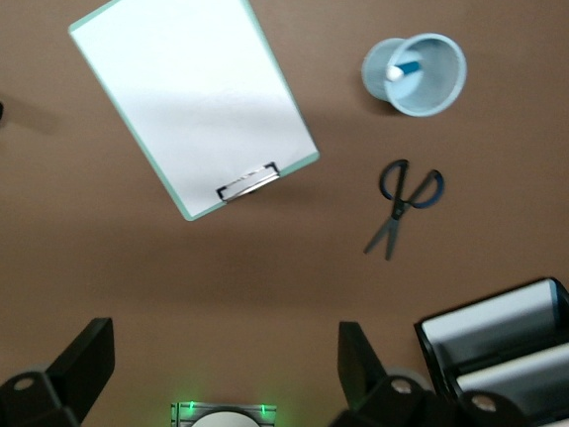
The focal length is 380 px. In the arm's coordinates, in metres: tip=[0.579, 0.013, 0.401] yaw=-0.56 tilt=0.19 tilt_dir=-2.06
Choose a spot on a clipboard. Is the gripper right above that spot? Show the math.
Clipboard: at (176, 50)
Spot straight below the gripper: (240, 147)
Gap right in the image ~ -0.081 m
Gap up in the image ~ 0.132 m
Image right, in the arm's axes = (cos(yaw), sin(yaw)) = (cos(-0.56), sin(-0.56)) = (0.847, -0.531)
Image up, in the arm's axes = (-sin(yaw), cos(yaw)) = (0.531, 0.847)
Move = gap right * image right + gap up * image up = -0.081 * (0.847, -0.531) + 0.132 * (0.531, 0.847) = (0.001, 0.155) m
Goal = tip + move = (0.579, 0.013) + (0.001, 0.155) = (0.580, 0.168) m
Length of the move = sqrt(0.001**2 + 0.155**2) = 0.155 m
Lined up (within 0.02 m)? 0.155 >= 0.02, so no
